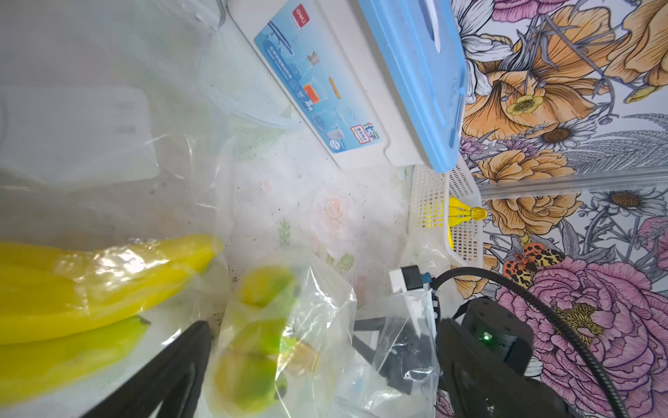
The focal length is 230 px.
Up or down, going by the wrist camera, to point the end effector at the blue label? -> up
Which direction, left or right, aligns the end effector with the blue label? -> left
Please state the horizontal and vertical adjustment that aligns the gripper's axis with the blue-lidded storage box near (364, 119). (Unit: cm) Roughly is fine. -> right by 5 and up by 4
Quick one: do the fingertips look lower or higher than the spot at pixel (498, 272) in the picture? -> lower
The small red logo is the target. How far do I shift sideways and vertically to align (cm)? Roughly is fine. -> left by 3 and up by 14
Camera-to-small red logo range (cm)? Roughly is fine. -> 24
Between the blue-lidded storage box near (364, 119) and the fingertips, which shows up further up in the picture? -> the blue-lidded storage box near (364, 119)
